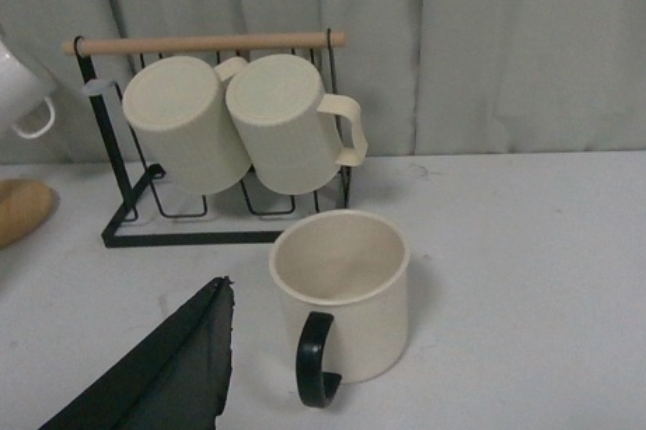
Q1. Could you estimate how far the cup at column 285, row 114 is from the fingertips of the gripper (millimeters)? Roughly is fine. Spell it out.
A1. three hundred thirty-two millimetres

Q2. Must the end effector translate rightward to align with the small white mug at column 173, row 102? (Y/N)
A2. N

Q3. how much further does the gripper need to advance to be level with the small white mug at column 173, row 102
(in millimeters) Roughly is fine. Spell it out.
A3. three hundred nine millimetres

